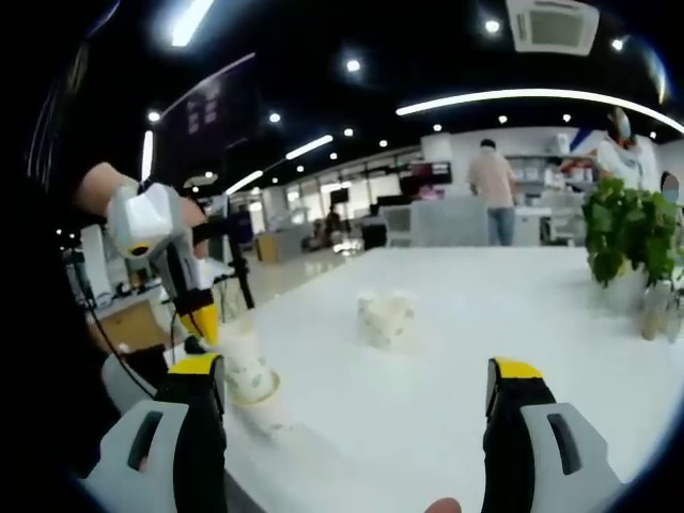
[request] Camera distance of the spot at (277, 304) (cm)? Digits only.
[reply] 73.0
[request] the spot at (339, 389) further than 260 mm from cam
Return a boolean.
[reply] true
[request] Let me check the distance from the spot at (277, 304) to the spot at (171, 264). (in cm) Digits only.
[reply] 55.6
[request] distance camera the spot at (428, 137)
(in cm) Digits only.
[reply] 460.3
